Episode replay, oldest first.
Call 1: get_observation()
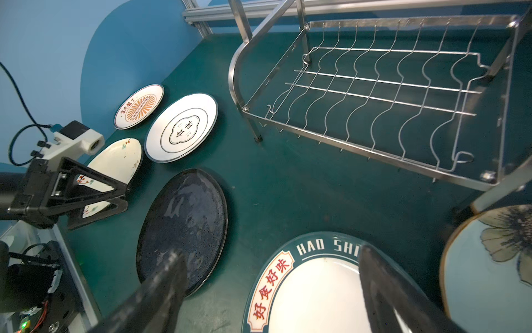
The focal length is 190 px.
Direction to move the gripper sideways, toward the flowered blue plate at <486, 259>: right.
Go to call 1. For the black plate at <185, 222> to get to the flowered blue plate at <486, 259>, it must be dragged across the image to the right.
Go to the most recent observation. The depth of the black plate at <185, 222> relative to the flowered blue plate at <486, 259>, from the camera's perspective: farther.
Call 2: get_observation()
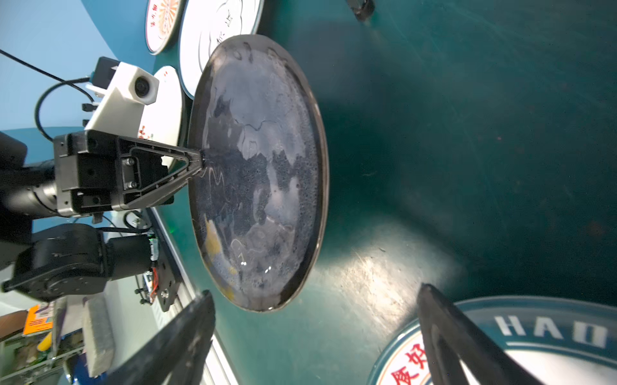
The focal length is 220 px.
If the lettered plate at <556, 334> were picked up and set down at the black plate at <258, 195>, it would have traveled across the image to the left.
